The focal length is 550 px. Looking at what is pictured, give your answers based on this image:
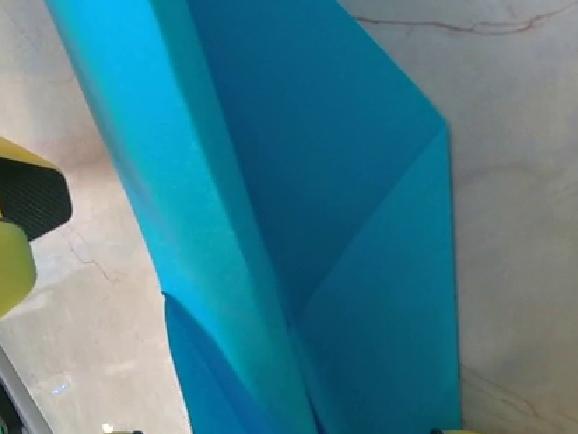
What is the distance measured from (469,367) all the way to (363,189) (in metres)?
0.03

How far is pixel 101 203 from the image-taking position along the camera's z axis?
0.18m

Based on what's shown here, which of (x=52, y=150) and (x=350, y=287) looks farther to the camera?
(x=52, y=150)

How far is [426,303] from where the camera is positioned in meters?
0.09

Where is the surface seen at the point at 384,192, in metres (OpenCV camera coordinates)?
(0.015, -0.004, 0.090)

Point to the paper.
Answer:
(298, 195)

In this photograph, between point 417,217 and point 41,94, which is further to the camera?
point 41,94

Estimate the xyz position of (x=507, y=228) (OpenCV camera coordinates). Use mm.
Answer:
(31, 2, 80)

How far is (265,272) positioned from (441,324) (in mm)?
32

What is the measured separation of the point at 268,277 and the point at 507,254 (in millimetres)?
42

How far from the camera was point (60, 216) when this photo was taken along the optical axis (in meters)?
0.16

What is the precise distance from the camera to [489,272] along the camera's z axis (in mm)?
83

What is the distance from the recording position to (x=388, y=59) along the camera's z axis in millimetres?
88

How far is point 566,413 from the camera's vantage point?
0.08m

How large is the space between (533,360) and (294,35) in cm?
6.4

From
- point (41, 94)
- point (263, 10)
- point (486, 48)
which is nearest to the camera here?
point (486, 48)

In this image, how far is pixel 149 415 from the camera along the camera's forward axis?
0.19 m

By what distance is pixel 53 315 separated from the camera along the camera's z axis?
0.830 ft
